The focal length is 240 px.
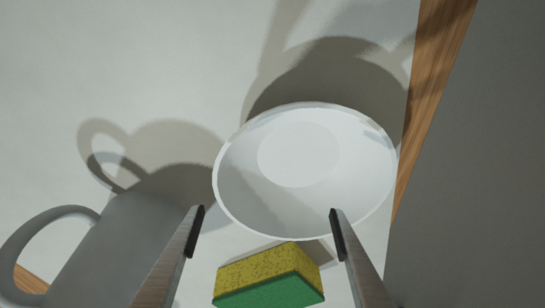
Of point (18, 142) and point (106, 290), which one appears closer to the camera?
point (106, 290)

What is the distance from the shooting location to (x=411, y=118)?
179 mm

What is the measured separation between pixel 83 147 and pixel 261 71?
0.150m

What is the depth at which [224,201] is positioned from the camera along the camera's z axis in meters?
0.174

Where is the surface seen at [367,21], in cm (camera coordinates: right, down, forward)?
(5.5, -7.7, 14.0)

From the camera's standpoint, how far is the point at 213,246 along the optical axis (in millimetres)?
266

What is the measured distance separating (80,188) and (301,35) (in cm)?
22.0

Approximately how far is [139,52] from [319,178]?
0.158 m

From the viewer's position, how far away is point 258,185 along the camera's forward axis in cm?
20.1

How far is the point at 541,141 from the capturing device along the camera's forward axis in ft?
3.970

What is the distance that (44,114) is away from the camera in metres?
0.168

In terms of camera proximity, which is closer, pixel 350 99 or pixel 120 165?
pixel 350 99

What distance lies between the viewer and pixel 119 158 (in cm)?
19.2

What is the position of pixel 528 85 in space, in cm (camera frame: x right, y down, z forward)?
(109.9, -29.6, 103.1)

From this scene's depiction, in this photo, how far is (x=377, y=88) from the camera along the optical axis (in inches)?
6.46

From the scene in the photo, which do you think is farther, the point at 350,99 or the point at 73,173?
the point at 73,173

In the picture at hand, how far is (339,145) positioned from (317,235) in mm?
76

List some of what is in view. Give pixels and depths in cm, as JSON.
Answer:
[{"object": "bowl", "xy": [303, 170], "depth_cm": 20.0}, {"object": "sponge", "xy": [270, 280], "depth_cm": 24.1}, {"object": "mug", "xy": [99, 255], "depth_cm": 16.4}]
